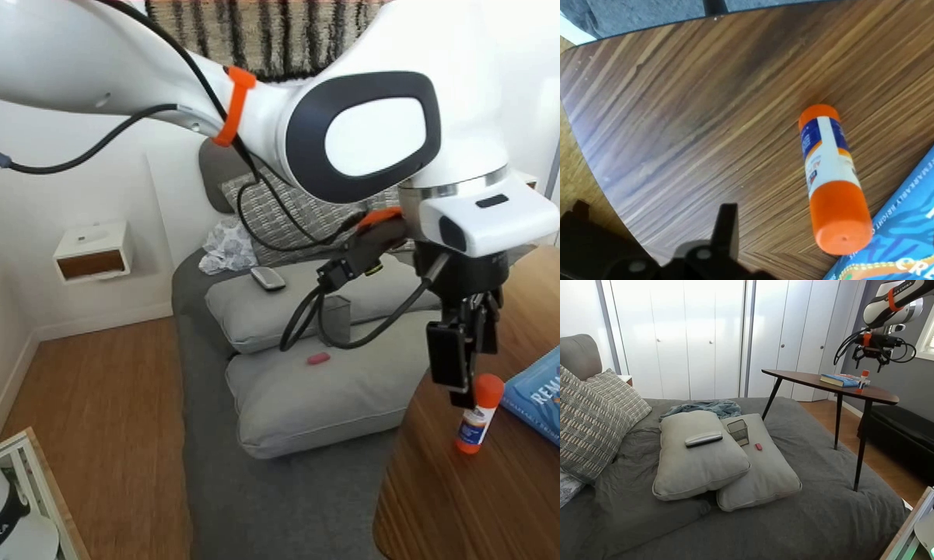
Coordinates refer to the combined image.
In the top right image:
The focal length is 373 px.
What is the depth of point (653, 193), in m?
0.293
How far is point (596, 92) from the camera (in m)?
0.238
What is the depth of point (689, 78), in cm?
23.3
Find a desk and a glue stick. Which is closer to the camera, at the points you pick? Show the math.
Desk: at (658, 130), depth ≈ 25.7 cm
Glue stick: at (827, 159), depth ≈ 19.7 cm
Compare the depths: 19.7 < 25.7
Closer to the camera: glue stick
